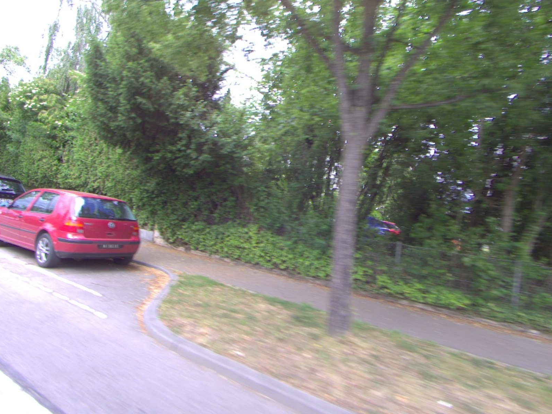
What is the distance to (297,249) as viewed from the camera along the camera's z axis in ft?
26.7

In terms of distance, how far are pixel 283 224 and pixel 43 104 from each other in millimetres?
11941

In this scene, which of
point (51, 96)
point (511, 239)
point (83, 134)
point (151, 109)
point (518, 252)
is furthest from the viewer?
point (51, 96)

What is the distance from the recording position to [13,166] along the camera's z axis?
1610cm

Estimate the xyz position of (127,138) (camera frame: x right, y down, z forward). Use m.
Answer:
(-3.86, -1.70, 8.99)

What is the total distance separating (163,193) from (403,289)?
768 cm

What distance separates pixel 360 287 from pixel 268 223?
2807 millimetres

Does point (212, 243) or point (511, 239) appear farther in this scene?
point (212, 243)

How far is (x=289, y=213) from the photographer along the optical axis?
856 centimetres

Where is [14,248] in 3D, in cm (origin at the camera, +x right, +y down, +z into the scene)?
(-589, 92, 781)

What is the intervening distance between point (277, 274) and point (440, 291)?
11.9ft

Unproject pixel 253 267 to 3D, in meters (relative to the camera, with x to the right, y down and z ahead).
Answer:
(-0.59, 1.50, 8.73)

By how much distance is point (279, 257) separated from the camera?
836cm

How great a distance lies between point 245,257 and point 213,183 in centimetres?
223

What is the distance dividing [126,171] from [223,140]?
4.48m

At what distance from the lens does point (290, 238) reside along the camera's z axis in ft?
27.5

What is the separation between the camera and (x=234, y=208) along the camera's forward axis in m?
9.34

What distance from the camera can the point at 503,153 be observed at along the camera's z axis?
7295mm

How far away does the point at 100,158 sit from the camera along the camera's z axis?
12.2 meters

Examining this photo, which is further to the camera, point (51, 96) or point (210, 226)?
point (51, 96)

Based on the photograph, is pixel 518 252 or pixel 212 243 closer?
pixel 518 252

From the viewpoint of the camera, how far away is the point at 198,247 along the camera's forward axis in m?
9.89

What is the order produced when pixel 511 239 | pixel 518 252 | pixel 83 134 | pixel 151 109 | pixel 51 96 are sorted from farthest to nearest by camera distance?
pixel 51 96
pixel 83 134
pixel 151 109
pixel 511 239
pixel 518 252
